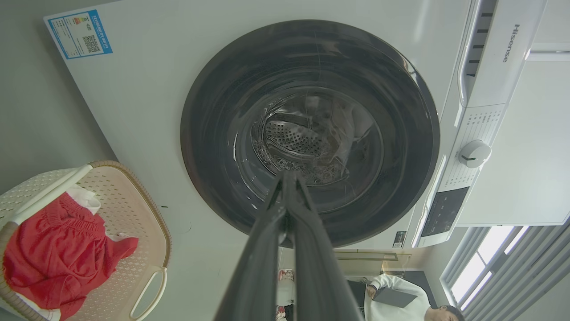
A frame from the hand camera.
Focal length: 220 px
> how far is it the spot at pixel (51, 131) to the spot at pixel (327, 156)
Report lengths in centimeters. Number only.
55.1
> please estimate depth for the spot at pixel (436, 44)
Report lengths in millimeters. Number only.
310
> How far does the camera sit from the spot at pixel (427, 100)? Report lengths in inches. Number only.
12.8
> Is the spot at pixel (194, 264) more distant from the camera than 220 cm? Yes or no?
no
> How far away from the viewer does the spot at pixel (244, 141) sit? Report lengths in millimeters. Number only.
448
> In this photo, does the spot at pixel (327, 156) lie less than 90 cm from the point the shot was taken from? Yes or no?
yes
